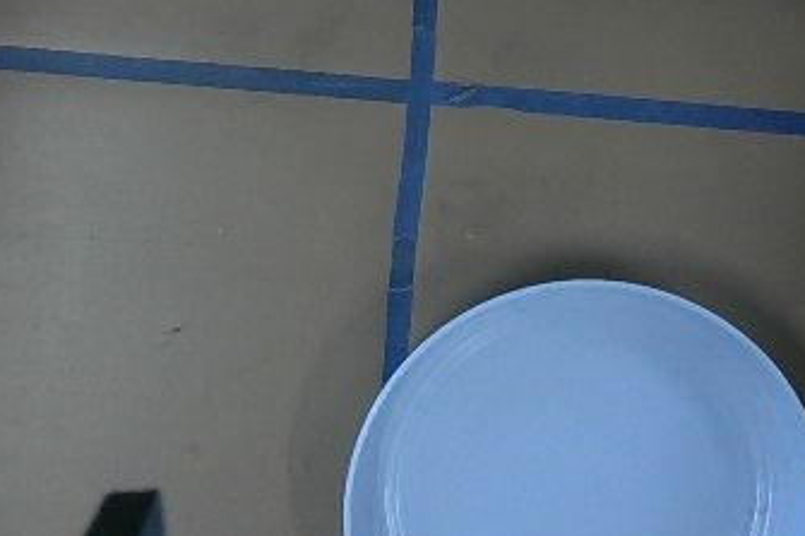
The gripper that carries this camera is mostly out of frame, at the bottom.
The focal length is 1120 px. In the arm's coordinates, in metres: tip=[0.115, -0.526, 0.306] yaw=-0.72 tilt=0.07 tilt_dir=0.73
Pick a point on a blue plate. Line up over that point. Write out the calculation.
Blue plate: at (587, 486)
Spot straight below the gripper: (441, 217)
Error right in the image ≈ 0.061 m
Error up in the image ≈ -0.119 m
Image right, in the arm's axes = (cos(yaw), sin(yaw)) = (cos(-0.72), sin(-0.72)) = (0.752, -0.659)
Image up, in the arm's axes = (-sin(yaw), cos(yaw)) = (0.659, 0.752)
Move = error right × image right + error up × image up = 0.061 × (0.752, -0.659) + (-0.119) × (0.659, 0.752) = (-0.033, -0.130) m
New position = tip + move = (0.115, -0.526) + (-0.033, -0.130) = (0.082, -0.656) m
Length of the move = √((-0.033)² + (-0.130)²) = 0.134 m
Lined up before moving (within 0.02 m)? 0.134 ≥ 0.02, so no
